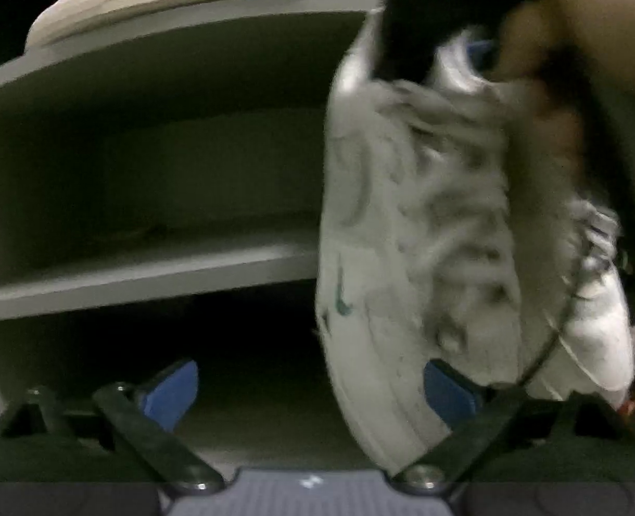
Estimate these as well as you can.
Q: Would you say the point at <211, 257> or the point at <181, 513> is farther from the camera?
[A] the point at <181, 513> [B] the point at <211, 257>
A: [B]
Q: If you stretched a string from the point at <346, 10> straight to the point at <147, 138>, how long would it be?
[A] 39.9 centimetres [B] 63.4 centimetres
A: [A]
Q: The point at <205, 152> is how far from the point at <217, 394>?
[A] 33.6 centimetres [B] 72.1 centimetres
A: [A]
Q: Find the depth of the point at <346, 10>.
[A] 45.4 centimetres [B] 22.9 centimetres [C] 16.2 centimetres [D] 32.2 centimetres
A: [B]
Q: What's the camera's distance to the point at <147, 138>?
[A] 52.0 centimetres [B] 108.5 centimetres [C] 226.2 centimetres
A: [A]
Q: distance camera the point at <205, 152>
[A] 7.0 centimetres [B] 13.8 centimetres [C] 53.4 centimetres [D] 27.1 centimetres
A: [C]
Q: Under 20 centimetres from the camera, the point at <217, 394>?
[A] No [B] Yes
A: [A]
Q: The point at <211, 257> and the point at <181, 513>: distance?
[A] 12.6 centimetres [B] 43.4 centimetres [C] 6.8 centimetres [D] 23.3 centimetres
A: [D]
